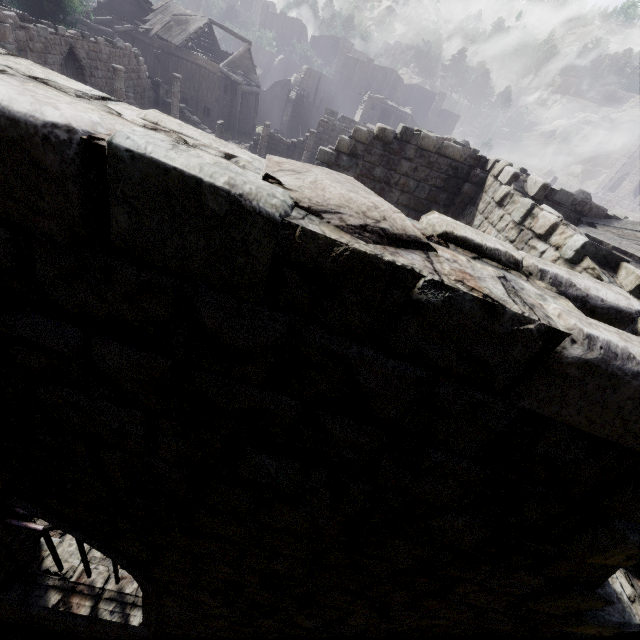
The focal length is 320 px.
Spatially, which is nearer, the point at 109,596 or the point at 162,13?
the point at 109,596

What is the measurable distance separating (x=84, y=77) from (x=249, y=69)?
22808mm

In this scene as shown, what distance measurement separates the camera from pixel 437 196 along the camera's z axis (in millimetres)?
9844

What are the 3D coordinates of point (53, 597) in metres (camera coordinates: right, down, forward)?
(-3.39, 3.53, 4.07)

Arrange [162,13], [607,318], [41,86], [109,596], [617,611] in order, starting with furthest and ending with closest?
[162,13] → [109,596] → [617,611] → [607,318] → [41,86]

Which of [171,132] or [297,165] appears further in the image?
[171,132]

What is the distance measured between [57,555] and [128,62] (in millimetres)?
28149

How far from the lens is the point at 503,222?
24.3ft

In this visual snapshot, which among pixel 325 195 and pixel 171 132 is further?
pixel 171 132

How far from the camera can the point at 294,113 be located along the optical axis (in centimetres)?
3950

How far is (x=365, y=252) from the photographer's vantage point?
0.99m

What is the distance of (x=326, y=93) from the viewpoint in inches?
2248

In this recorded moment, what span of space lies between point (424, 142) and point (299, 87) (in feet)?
145

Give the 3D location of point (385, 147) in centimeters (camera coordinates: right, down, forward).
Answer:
(190, -500, 927)

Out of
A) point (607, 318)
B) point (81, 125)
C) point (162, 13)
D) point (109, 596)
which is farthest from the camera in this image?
point (162, 13)

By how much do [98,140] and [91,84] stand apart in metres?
25.8

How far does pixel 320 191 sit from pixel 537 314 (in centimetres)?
86

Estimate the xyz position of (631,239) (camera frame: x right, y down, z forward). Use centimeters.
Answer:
(893, -231, 917)

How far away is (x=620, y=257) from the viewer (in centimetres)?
498

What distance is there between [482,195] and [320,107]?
60000 mm

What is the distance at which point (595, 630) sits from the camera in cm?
232

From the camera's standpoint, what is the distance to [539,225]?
6.11 metres

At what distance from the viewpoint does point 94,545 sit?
255cm
